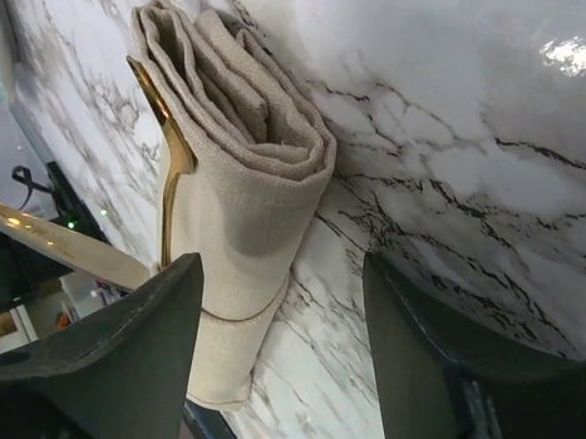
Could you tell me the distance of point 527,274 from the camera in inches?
4.26

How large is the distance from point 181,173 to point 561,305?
14.5 cm

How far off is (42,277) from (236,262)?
0.422 m

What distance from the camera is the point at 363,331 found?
0.568 feet

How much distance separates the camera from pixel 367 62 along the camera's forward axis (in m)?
0.121

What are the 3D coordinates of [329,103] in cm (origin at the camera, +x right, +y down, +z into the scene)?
(1.0, -3.3, 13.9)

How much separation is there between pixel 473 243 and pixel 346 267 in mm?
55

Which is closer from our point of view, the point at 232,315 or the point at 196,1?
the point at 196,1

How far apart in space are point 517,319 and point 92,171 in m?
0.384

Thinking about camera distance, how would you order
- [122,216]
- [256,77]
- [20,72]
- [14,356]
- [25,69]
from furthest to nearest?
[20,72] → [25,69] → [122,216] → [256,77] → [14,356]

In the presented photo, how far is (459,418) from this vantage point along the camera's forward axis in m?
0.061

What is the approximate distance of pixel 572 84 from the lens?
84 millimetres

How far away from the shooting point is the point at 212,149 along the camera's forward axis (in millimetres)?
133

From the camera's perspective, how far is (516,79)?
92 millimetres

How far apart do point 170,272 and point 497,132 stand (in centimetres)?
8.3

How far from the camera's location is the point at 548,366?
0.221 ft

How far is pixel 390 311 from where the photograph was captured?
0.351 ft

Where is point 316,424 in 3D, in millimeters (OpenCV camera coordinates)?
(12, 99, 241)

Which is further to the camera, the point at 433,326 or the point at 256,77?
the point at 256,77

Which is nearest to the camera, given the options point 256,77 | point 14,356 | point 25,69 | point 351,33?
point 14,356

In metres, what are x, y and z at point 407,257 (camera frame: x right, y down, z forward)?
(0.032, 0.011, 0.139)

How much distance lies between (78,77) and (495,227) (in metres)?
0.318

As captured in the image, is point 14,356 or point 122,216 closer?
point 14,356
